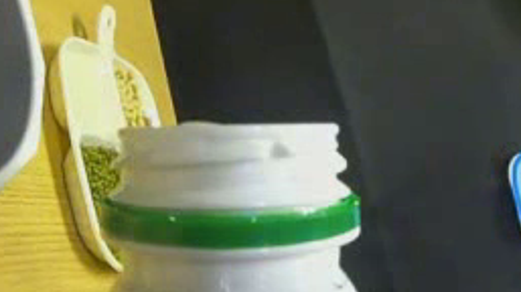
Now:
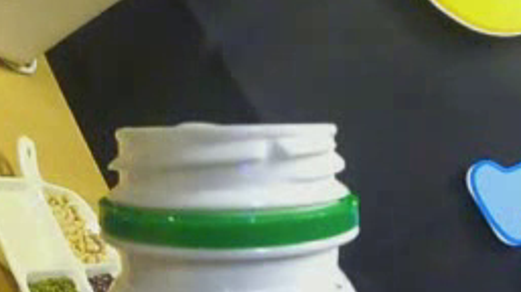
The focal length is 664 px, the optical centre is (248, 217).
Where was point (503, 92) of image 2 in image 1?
out of view
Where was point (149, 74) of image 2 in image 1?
out of view
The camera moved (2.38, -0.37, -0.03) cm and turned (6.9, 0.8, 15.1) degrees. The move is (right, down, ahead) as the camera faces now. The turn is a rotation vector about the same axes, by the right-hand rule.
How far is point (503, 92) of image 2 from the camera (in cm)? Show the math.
Match in image 1: out of view, so can't triangulate
Depth: about 78.7 cm
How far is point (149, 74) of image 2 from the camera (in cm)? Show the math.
Match in image 1: out of view, so can't triangulate
Depth: about 85.7 cm
